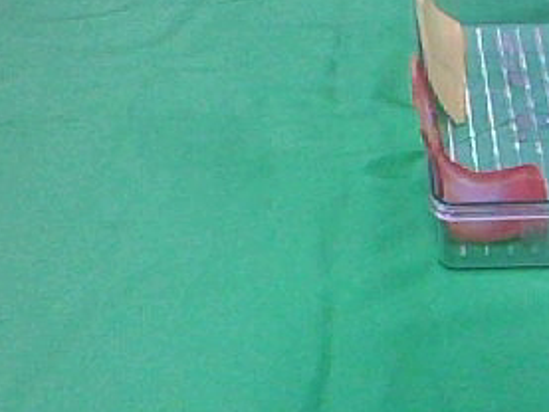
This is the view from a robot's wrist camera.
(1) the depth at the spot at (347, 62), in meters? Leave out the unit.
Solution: 0.539
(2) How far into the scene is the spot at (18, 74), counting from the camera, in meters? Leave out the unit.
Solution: 0.554
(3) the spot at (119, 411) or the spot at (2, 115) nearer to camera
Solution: spot at (119, 411)
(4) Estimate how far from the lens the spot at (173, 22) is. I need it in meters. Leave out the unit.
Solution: 0.573
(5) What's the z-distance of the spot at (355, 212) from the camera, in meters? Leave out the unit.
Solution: 0.467
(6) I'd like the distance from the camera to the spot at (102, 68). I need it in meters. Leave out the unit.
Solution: 0.552
